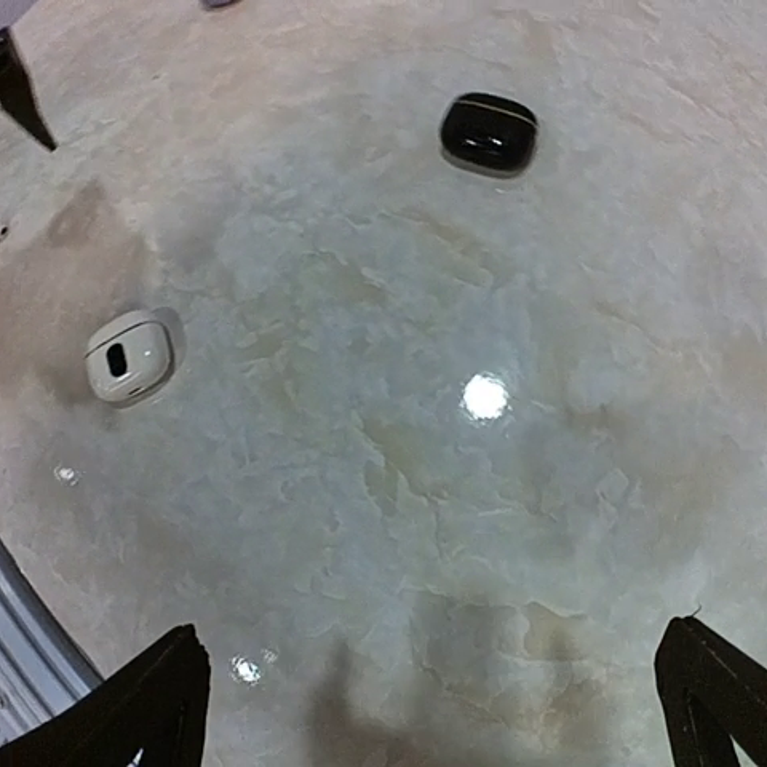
remaining stroke from the fingertips to the white charging case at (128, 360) (metres) = 0.184
hand lateral shift for the white charging case (metres) = 0.162 to the left
